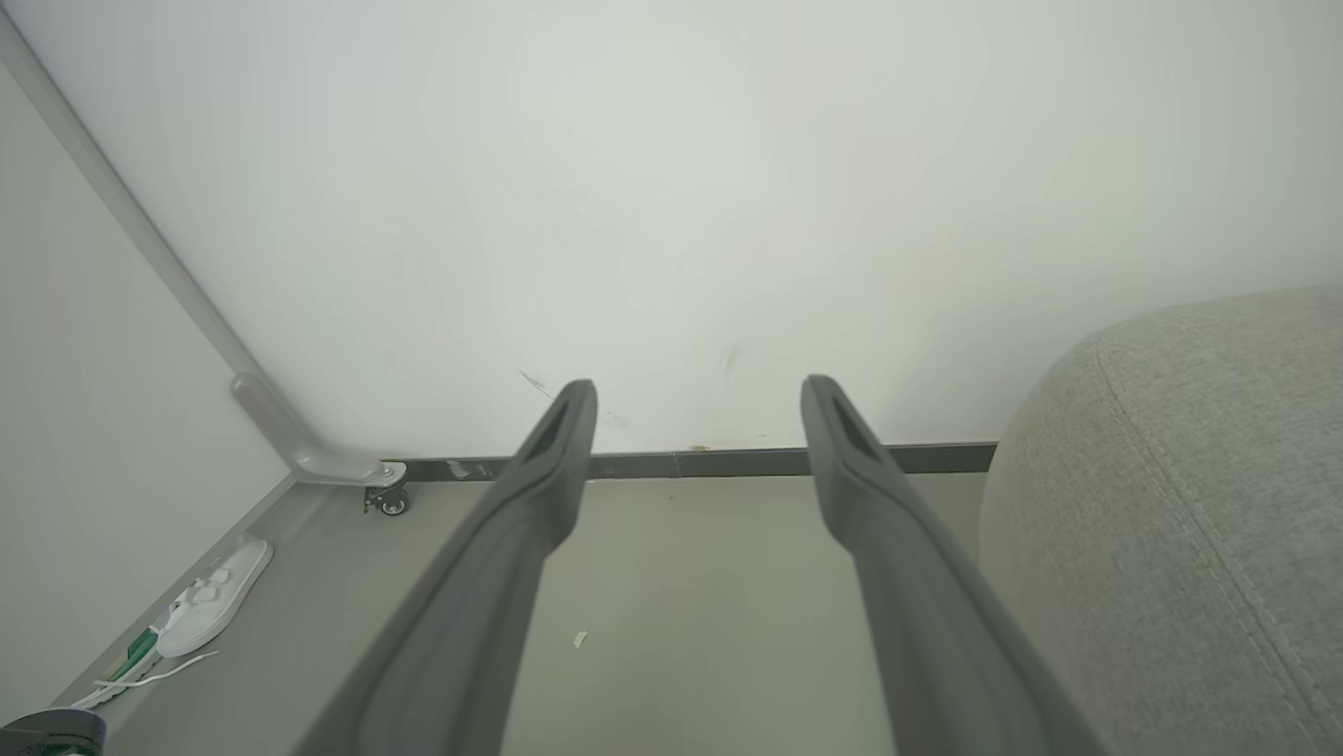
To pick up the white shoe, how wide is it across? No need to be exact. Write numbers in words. Seven centimetres
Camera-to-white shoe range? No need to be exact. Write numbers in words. Sixty-eight centimetres
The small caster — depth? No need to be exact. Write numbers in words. Seventy-eight centimetres
